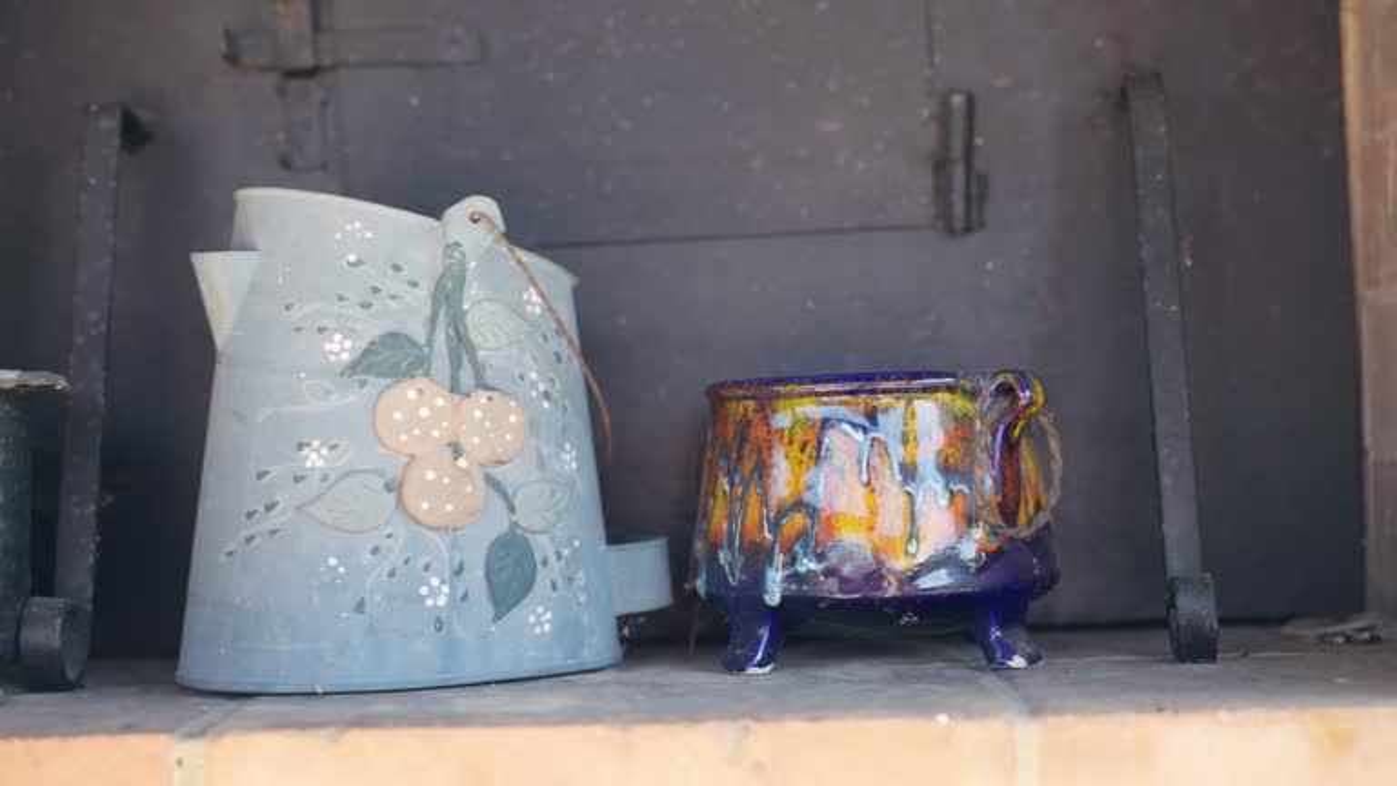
I'd like to know the width of the blue ceramic pitcher at (x=397, y=459). (Unit: centimeters) No need to be exact. Just the number. -> 25
Give the depth of the cord loop on pitcher at (x=561, y=330) relative to the camera. (Unit: centimeters) No need to be exact. Just the number. -> 117
What's the 3D distance the cord loop on pitcher at (x=561, y=330) to the blue ceramic pitcher at (x=397, y=459), in centimeters? No need to be exact. Just the number. -> 12
